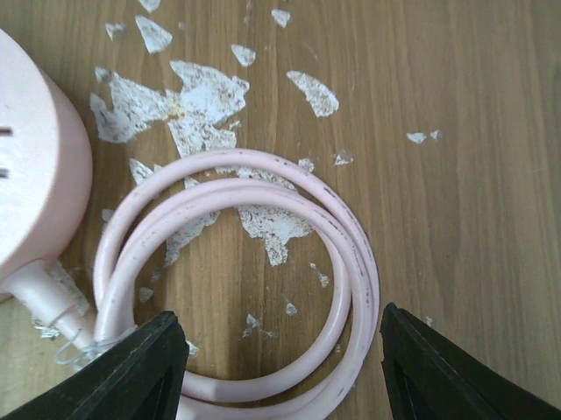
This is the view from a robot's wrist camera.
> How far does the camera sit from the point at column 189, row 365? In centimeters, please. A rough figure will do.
Somewhere near 13 centimeters.
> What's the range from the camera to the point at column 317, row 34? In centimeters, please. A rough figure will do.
Around 16 centimeters.
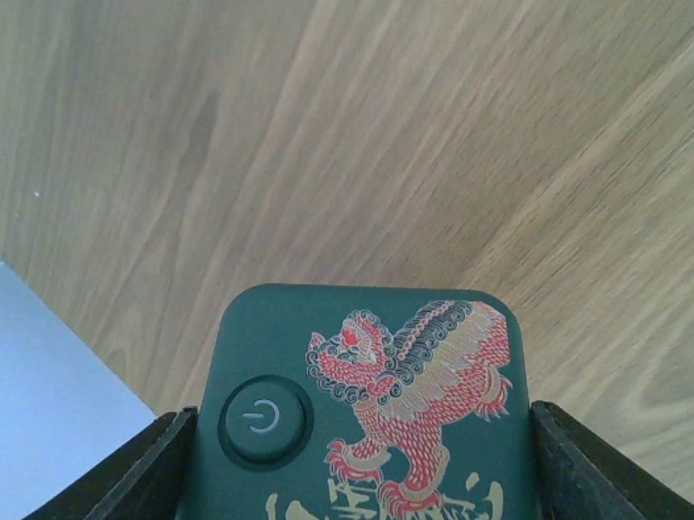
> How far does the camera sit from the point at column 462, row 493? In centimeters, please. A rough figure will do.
Somewhere near 8 centimeters.
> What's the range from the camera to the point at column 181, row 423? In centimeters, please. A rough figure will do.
Around 9 centimeters.
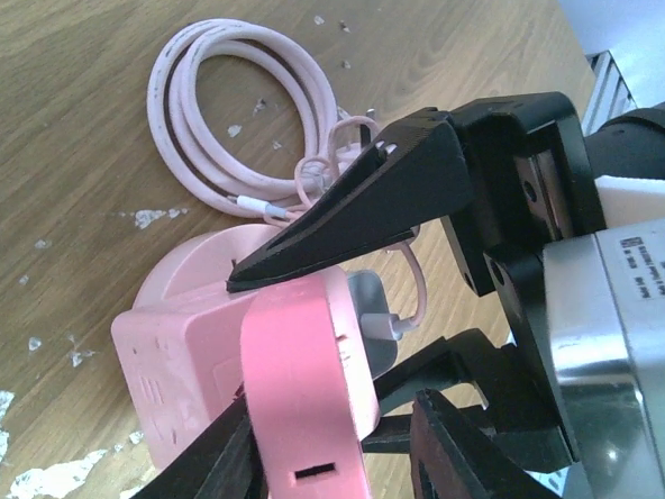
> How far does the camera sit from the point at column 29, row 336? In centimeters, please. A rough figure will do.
Somewhere near 17 centimeters.
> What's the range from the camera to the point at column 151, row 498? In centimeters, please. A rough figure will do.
Around 6 centimeters.
